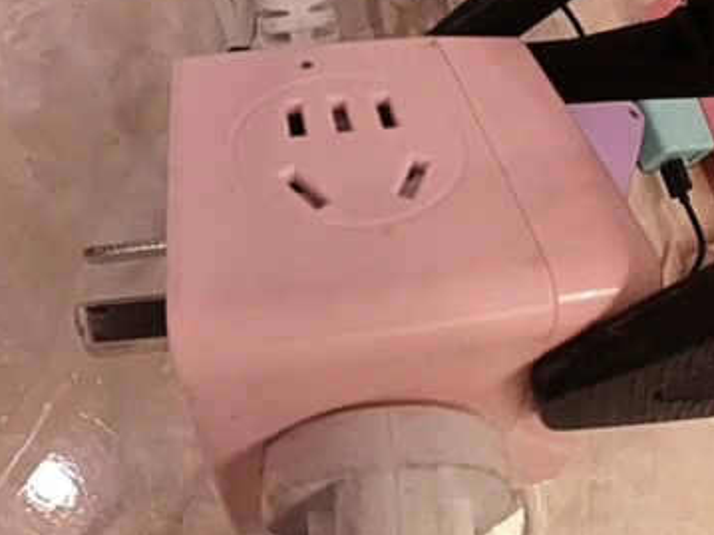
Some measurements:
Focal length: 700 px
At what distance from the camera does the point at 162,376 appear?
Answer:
25.5 cm
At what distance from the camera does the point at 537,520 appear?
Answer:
27.5 cm
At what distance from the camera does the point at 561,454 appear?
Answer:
10.7 cm
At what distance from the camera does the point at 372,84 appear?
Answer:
10.0 cm
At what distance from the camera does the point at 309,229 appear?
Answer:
8.3 cm
